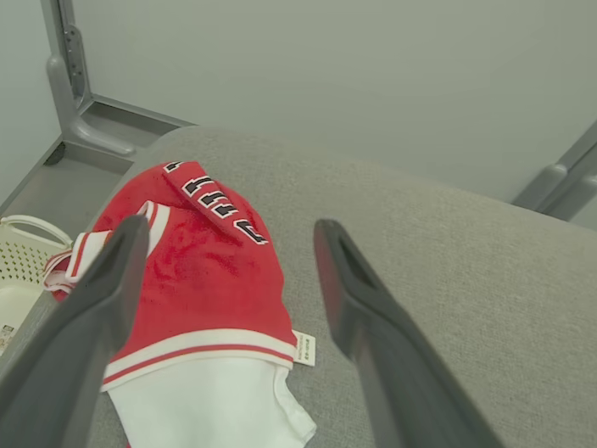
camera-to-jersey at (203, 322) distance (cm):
27.7
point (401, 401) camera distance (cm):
6.8
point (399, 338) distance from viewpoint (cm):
7.6
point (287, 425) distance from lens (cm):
28.5
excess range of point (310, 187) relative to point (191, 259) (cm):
14.8
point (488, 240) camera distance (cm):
46.1
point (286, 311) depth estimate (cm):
32.2
